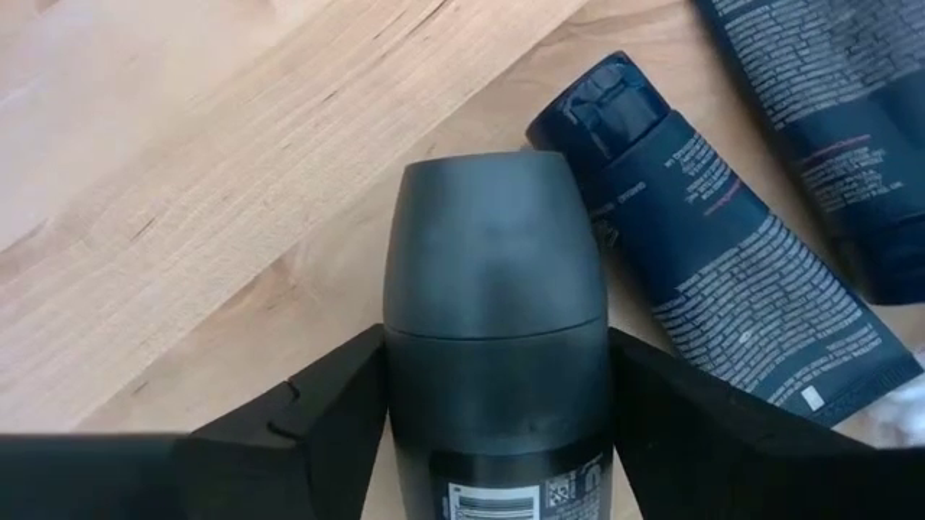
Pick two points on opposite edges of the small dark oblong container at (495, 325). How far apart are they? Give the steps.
True size ≈ 4.2 cm
Edges: (384, 342), (608, 333)
Size in the image = √((608 − 384)² + (342 − 333)²) = 224 px
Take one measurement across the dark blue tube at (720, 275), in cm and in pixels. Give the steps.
True size ≈ 9.0 cm
Edges: (552, 101), (853, 413)
Size in the image = √((853 − 552)² + (413 − 101)²) = 434 px
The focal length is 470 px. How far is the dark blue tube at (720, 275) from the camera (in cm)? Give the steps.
Depth = focal length × true size ÷ size in the image = 470 × 9.0 ÷ 434 = 9.7 cm
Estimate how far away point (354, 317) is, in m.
0.111
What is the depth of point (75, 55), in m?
0.116
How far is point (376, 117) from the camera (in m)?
0.117
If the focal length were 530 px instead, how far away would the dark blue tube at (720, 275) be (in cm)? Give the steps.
Depth = focal length × true size ÷ size in the image = 530 × 9.0 ÷ 434 = 11.0 cm
